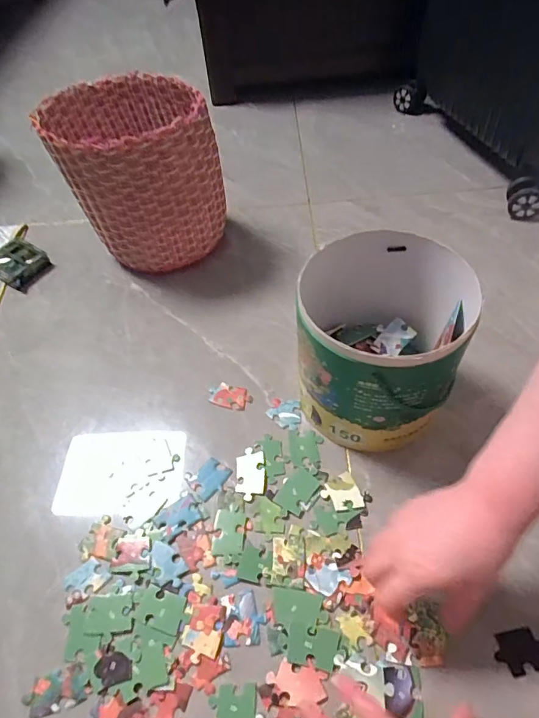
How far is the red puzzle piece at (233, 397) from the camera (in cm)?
58.4
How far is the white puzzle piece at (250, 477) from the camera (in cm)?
52.0
